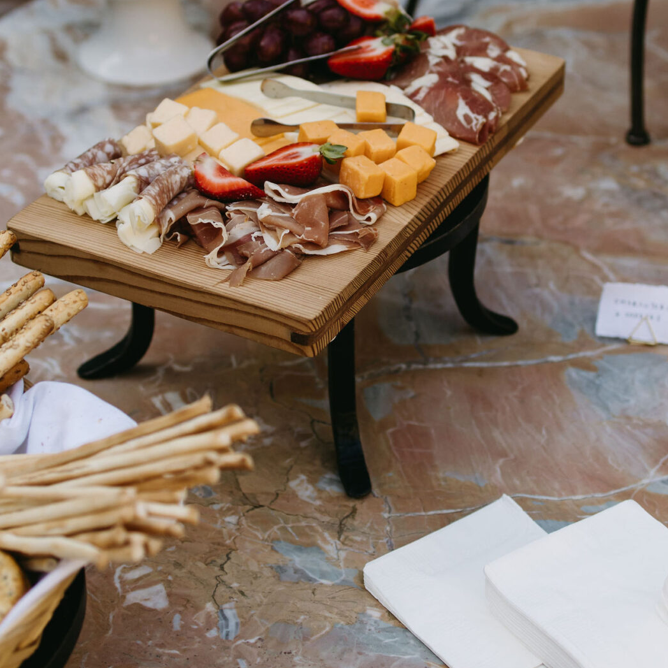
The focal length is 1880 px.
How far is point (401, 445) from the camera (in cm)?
132.6
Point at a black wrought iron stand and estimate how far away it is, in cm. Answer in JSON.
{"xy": [343, 343], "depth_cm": 123.5}
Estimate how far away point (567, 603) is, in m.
1.12
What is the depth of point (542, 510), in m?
1.26
